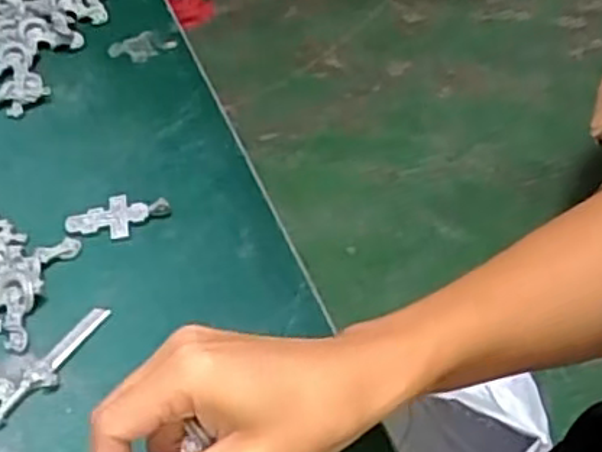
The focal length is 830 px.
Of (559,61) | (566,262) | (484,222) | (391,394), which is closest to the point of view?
(391,394)

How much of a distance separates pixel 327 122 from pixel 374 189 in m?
0.230

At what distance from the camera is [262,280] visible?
448mm

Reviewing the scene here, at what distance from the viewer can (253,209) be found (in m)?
0.488

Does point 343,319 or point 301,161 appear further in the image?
point 301,161

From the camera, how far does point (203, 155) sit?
0.515 m

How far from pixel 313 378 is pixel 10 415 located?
170mm

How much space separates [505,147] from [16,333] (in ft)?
4.303

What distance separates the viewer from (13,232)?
1.572 feet

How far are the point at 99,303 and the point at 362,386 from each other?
0.180 metres

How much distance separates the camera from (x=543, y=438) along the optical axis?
75.7cm

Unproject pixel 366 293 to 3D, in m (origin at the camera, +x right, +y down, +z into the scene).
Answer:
(0.114, 0.116, 1.421)

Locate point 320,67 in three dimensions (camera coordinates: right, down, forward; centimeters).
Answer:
(4.5, -35.4, 186.5)

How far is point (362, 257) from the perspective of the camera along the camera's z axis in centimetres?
145.1

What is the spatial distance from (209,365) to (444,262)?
1.213 m

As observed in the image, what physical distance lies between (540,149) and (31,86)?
1.229m

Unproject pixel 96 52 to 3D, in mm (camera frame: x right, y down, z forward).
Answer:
(-144, -122, 597)

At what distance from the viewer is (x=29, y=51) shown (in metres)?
0.589

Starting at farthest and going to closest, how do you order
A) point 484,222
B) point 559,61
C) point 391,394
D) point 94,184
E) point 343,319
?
point 559,61 → point 484,222 → point 343,319 → point 94,184 → point 391,394

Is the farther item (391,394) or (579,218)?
(579,218)

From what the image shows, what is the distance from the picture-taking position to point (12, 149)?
0.531m

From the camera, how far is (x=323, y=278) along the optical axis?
141.6cm

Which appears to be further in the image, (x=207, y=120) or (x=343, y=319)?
(x=343, y=319)
